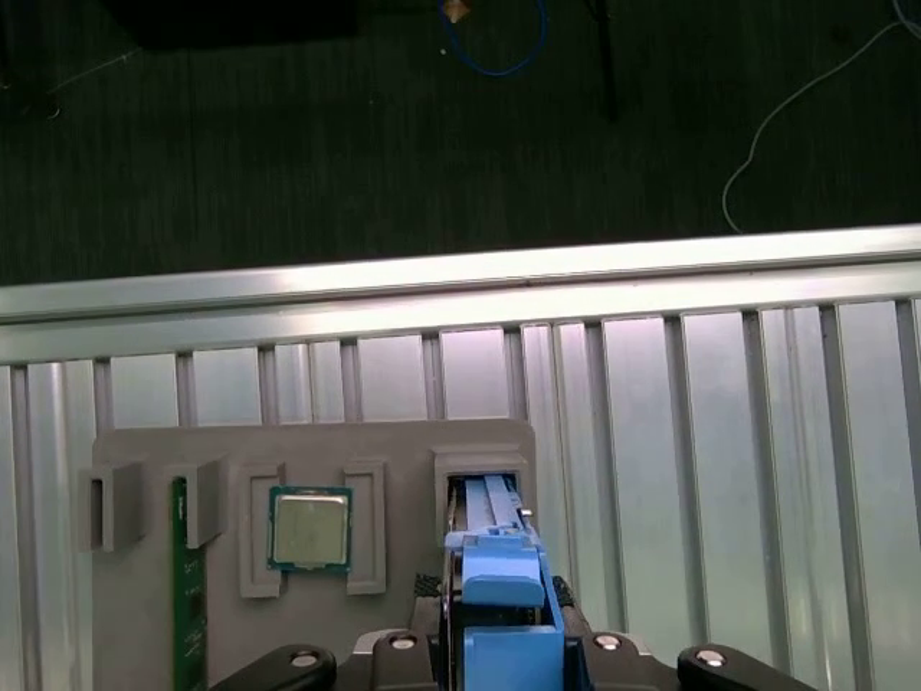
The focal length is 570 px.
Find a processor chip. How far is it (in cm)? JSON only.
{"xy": [310, 529], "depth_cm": 25.2}
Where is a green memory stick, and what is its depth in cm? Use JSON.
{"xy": [180, 577], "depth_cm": 24.2}
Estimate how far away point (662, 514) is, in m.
0.277
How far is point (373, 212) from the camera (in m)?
1.075
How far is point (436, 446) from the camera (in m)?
0.266
